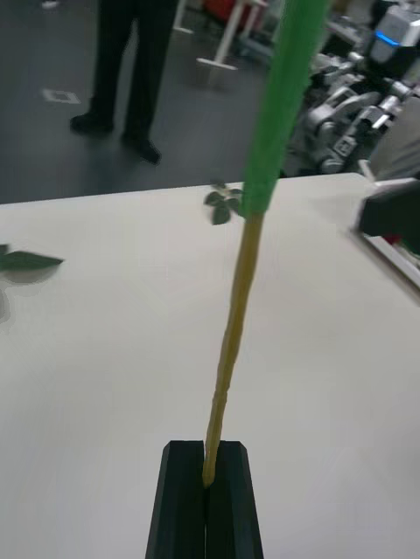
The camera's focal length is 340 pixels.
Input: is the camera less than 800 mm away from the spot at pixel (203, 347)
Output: yes
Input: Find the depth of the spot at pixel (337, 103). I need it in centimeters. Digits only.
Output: 224
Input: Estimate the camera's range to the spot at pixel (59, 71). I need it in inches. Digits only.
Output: 100
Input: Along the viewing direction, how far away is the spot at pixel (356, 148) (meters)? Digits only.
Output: 2.25
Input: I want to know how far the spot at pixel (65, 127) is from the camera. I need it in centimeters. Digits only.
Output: 207
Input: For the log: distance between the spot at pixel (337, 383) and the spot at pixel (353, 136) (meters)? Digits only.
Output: 2.17
